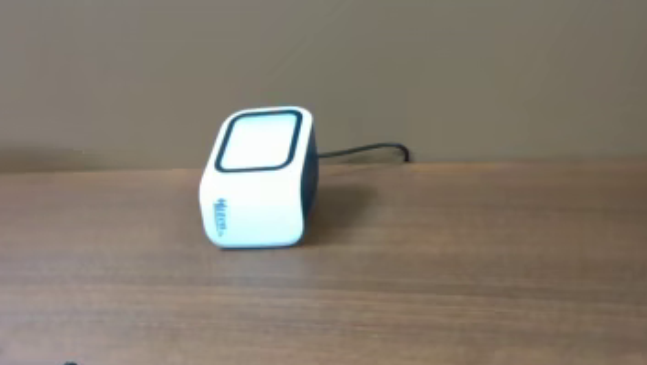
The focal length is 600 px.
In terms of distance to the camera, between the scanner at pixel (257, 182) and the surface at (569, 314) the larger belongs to the scanner at pixel (257, 182).
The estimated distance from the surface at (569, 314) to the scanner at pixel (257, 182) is twenty-six centimetres.
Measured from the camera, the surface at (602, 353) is thirty-four centimetres away.
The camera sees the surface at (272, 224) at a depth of fifty-one centimetres.
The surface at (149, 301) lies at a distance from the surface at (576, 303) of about thirty-two centimetres.
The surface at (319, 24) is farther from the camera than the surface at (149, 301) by twelve centimetres.
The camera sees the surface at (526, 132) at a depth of fifty-nine centimetres.
